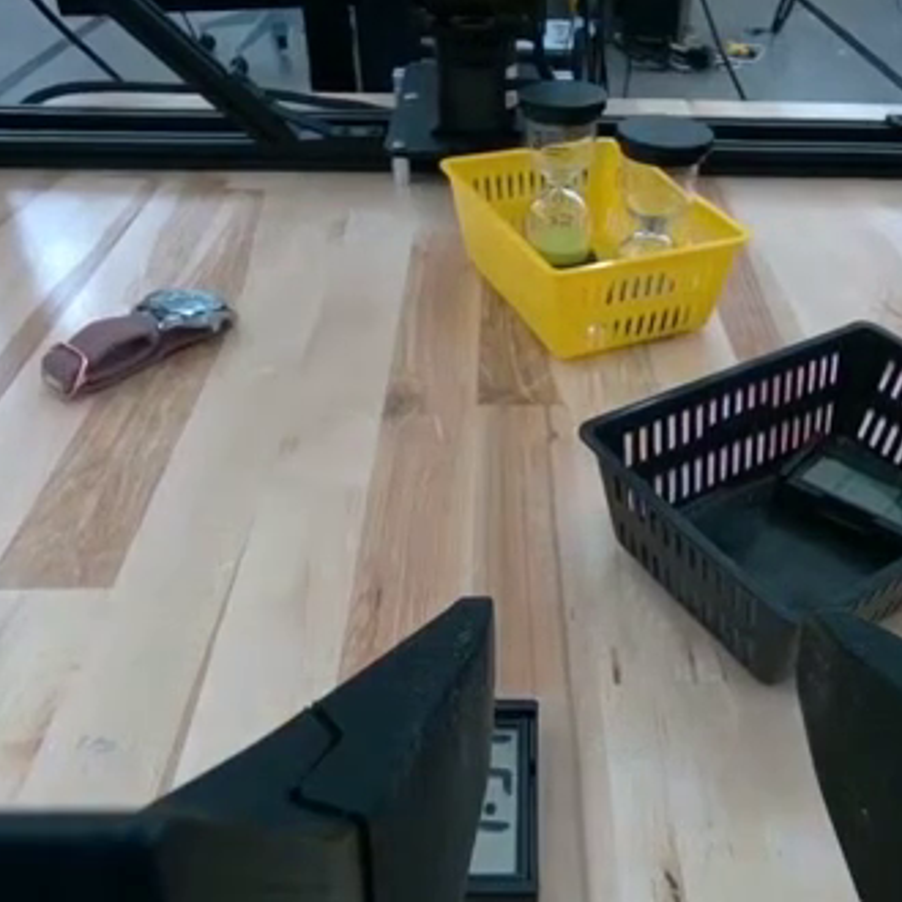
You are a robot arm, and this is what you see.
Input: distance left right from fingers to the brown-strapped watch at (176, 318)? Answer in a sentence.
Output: Measured left/right from the fingertips, the brown-strapped watch at (176, 318) sits 203 mm to the left.
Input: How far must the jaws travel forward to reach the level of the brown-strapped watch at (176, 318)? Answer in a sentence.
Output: Along the gripper's pointing direction, the brown-strapped watch at (176, 318) lies ahead of the fingertips by 339 mm.
